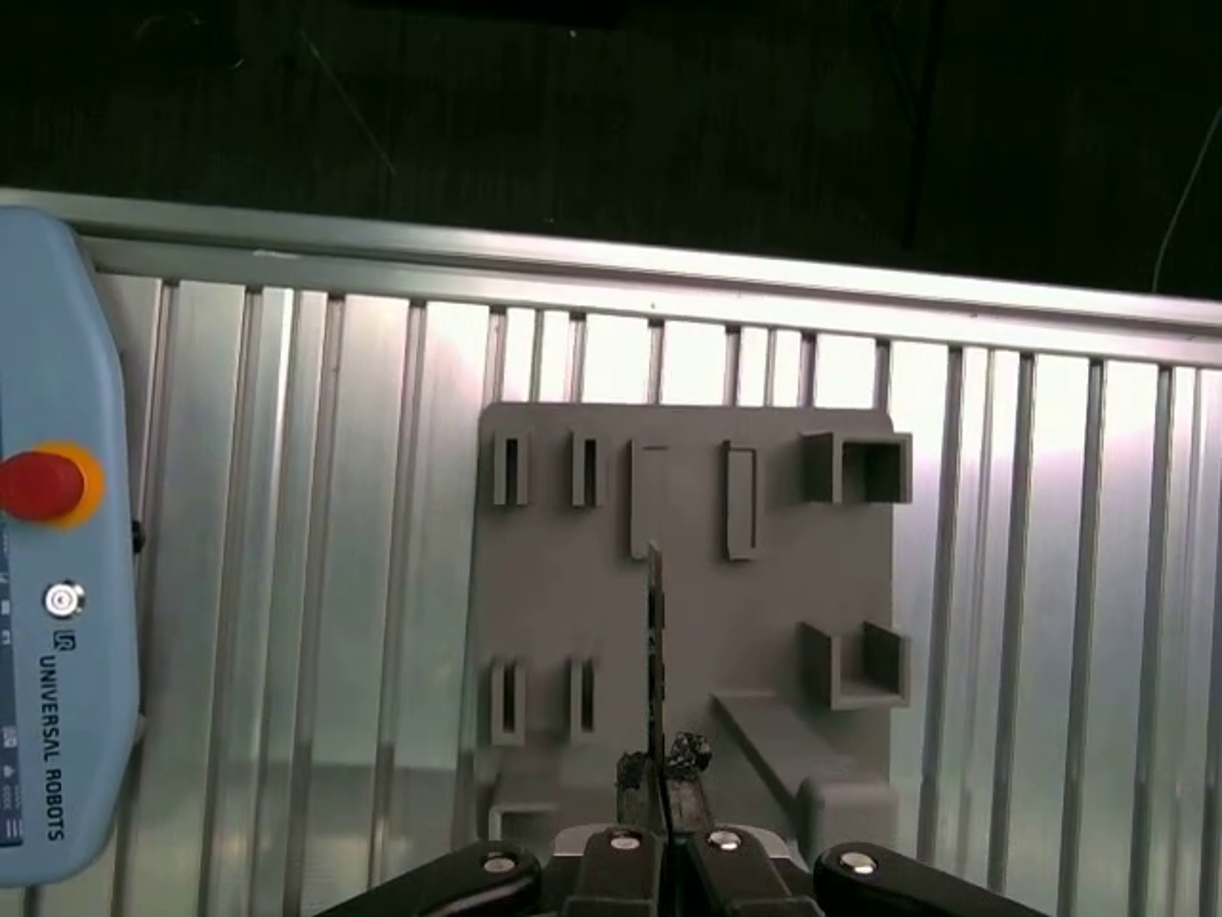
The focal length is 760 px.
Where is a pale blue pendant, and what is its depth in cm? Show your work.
Location: (58, 575)
Edges: (70, 232), (70, 875)
Apparent size = 875 - 232 = 643 px
Real size ≈ 28.0 cm
Distance = focal length · real size / apparent size = 760 · 28.0 / 643 = 33.1 cm
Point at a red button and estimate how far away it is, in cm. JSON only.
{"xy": [48, 484], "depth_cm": 30.4}
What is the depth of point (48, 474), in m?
0.304
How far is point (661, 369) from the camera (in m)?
0.379
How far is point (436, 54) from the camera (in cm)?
113.2
